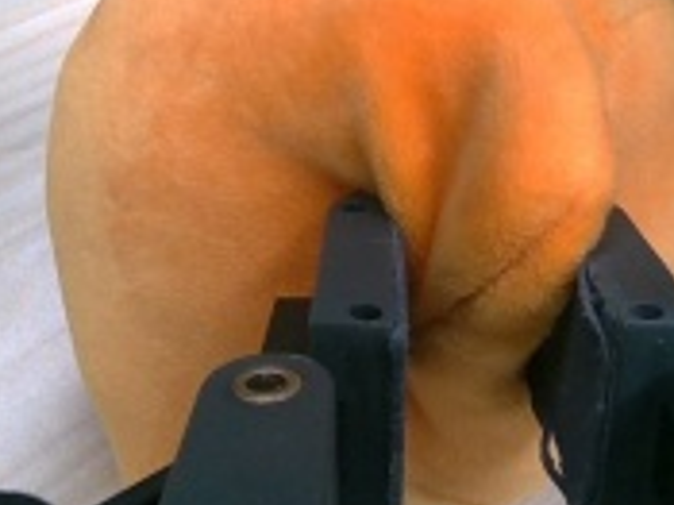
Query: Between the surface at column 155, row 291 and the surface at column 595, row 67, what's the distance in centimeters? No need to be exact. Digits only.
Result: 6
Query: Between the surface at column 440, row 325 and the surface at column 606, row 63, what's the distance in centimeters? No need to be exact. Digits only.
Result: 3
Query: Between the surface at column 425, row 318 and the surface at column 552, row 48, what's the distance in centimeters? No need to be exact. Digits only.
Result: 3
Query: closer one? the surface at column 155, row 291 / the surface at column 371, row 433
Result: surface at column 371, row 433
